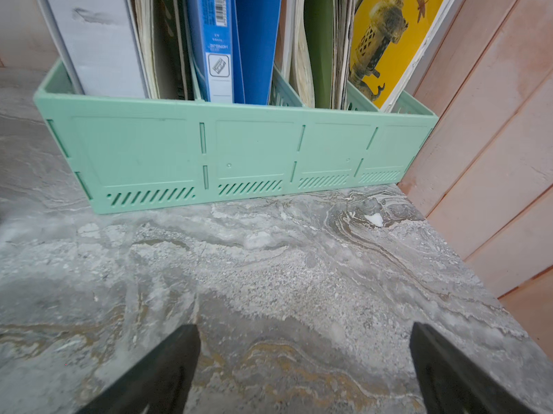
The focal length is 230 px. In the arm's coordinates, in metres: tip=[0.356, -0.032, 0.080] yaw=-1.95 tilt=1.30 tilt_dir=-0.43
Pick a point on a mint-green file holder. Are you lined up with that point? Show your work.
Mint-green file holder: pixel (150, 153)
Spot straight below the gripper: (284, 383)
Offset right in the picture ≈ -0.116 m
Offset up in the picture ≈ 0.110 m
Picture right, in the arm's axes = (cos(yaw), sin(yaw)) = (cos(-1.95), sin(-1.95)) = (-0.370, -0.929)
Picture up, in the arm's axes = (-sin(yaw), cos(yaw)) = (0.929, -0.370)
Move = offset right × picture right + offset up × picture up = -0.116 × (-0.370, -0.929) + 0.110 × (0.929, -0.370) = (0.145, 0.067) m
Goal = tip + move = (0.356, -0.032) + (0.145, 0.067) = (0.501, 0.035) m
Distance to move = √(0.145² + 0.067²) = 0.160 m
Lined up (within 0.02 m)? 0.160 ≥ 0.02, so no
